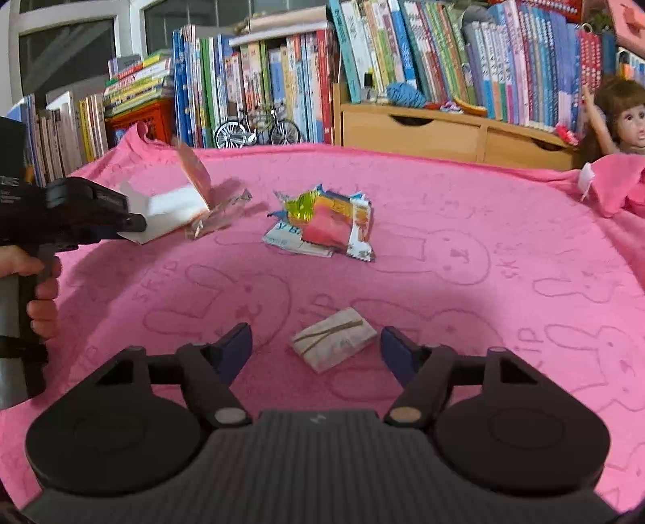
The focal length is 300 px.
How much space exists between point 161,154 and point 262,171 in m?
0.290

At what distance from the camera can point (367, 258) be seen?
9.00 inches

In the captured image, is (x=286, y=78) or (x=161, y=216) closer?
(x=161, y=216)

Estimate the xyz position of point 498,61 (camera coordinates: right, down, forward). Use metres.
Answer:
(0.288, -0.316, 0.341)

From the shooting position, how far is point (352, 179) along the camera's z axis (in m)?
0.380

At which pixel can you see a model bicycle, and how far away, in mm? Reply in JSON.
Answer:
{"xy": [258, 127], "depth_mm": 551}

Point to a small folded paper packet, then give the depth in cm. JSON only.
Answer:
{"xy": [333, 343], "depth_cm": 16.2}

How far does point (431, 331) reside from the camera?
0.560ft

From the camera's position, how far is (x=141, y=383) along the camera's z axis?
0.201 feet

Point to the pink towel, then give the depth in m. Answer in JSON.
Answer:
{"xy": [484, 282], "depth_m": 0.201}

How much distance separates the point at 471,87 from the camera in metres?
0.418

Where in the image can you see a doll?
(621, 121)

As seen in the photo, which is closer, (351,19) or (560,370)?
(560,370)

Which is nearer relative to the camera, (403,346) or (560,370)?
(403,346)

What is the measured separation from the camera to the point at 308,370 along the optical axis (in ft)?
0.509

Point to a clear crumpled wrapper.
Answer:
(220, 220)

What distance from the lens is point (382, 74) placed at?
0.462 meters

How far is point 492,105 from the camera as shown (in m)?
0.388

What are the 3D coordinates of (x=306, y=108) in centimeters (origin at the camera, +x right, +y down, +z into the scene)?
(-2.4, -28.1, 51.6)

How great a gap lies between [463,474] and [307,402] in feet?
0.365

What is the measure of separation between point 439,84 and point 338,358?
508 millimetres

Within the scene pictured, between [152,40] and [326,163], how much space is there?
2.885 feet
